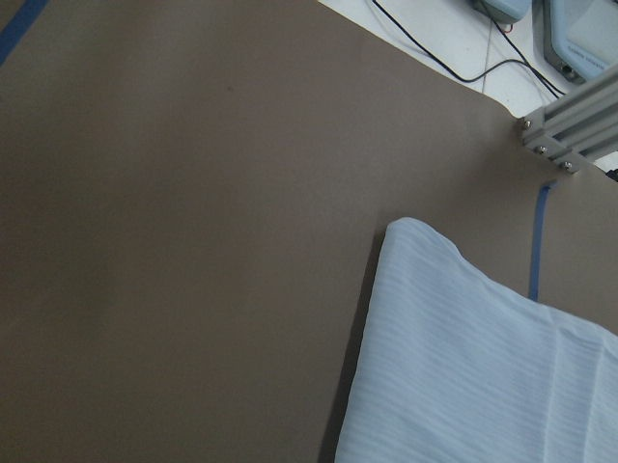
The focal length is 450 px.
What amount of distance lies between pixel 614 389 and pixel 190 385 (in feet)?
1.12

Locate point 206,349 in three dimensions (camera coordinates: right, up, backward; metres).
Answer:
(-0.056, -0.063, -0.244)

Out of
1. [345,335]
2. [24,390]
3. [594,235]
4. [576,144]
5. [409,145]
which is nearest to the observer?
[24,390]

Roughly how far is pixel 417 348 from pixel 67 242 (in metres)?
0.22

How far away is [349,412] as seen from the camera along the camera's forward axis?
0.26 meters

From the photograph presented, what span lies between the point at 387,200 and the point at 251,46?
0.14m

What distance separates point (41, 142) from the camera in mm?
240

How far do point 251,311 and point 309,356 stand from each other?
0.04 metres

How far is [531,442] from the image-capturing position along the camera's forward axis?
316 millimetres

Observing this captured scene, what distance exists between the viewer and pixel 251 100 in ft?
0.99

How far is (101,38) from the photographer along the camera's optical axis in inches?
10.69

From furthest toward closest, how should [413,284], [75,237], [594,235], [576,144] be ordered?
[594,235]
[576,144]
[413,284]
[75,237]

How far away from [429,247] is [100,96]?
0.23 metres

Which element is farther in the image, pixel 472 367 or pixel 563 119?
pixel 563 119

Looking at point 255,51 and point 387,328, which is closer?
point 387,328

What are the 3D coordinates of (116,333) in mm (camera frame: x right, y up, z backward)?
(-98, -50, -228)

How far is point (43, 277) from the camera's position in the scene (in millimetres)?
222

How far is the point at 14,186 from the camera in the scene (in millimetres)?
229

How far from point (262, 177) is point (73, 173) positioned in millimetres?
108

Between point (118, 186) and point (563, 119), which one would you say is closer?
point (118, 186)

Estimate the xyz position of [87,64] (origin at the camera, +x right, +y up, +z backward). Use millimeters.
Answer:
(-130, 100, -263)

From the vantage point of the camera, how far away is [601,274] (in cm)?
39.9

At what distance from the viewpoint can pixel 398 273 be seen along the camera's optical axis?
307 millimetres
